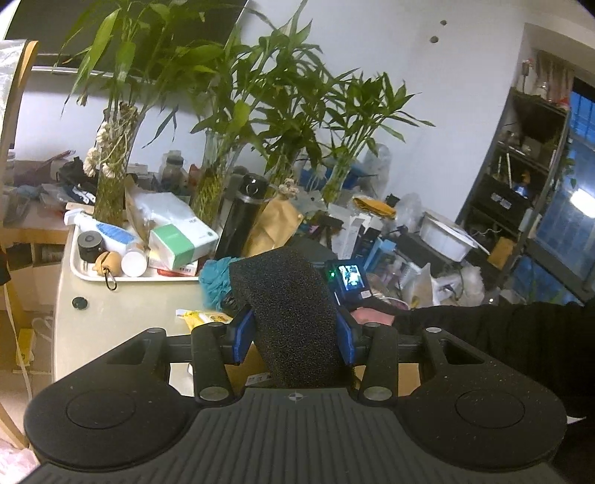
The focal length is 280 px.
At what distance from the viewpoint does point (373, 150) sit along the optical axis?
3.300 feet

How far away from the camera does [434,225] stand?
87.5 cm

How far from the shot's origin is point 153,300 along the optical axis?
1.525ft

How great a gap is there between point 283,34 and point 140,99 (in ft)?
1.08

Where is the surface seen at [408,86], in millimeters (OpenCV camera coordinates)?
(704, -1004, 1404)

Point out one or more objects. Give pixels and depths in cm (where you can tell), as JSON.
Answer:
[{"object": "black foam sponge", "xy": [293, 317], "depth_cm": 12.8}, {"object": "teal mesh bath pouf", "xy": [215, 281]}, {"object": "white tray", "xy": [89, 274], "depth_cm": 41.9}, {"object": "black flask", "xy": [241, 216], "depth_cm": 58.3}, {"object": "beige table", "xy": [122, 317], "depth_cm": 39.6}, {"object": "green-and-white box", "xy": [178, 244], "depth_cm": 51.5}]

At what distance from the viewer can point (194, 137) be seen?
104.3cm

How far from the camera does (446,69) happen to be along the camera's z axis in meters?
1.22

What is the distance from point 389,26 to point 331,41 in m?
0.49

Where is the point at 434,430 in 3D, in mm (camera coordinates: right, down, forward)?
(29, 38, 42)

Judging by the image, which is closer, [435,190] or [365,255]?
[365,255]

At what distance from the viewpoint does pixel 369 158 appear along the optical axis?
1559 mm

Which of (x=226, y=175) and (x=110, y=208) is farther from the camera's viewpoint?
(x=226, y=175)

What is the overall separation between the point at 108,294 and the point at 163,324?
0.408ft

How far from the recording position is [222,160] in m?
0.62

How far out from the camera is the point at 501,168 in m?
1.09

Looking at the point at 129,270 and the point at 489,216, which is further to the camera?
the point at 489,216

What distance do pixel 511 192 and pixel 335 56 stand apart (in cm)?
109.1
